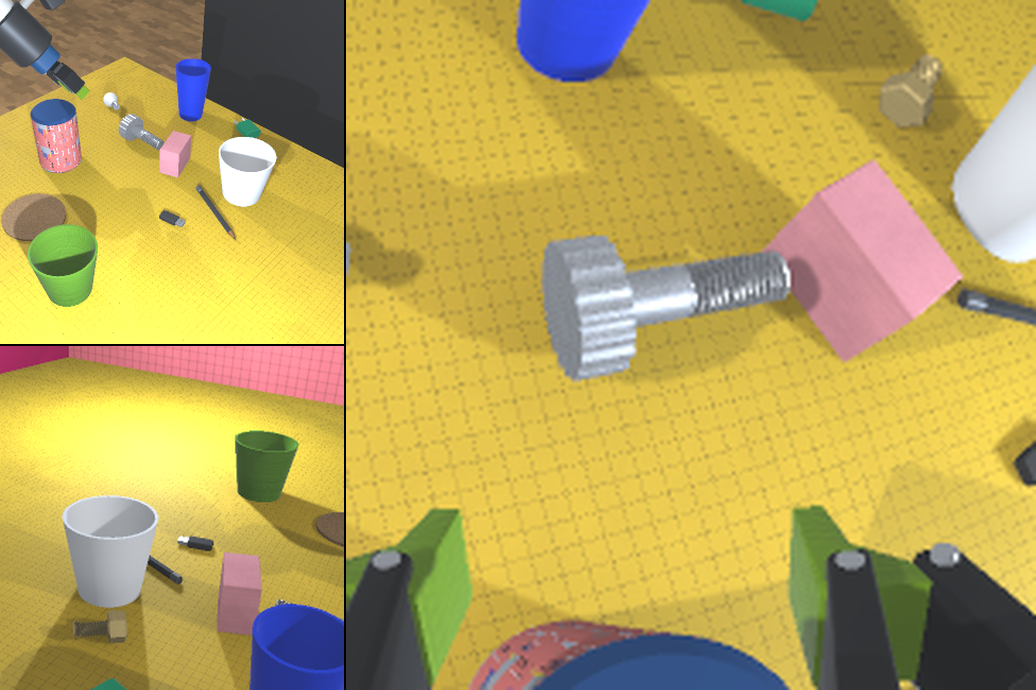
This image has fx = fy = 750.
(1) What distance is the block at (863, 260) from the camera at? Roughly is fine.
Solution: I'd say 27 cm.
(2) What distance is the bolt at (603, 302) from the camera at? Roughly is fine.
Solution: I'd say 23 cm.
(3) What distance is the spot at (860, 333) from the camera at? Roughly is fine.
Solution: I'd say 29 cm.
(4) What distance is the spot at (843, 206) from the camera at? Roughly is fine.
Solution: I'd say 27 cm.
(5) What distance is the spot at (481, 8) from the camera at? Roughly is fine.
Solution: I'd say 31 cm.
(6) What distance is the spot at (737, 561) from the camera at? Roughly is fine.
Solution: I'd say 27 cm.
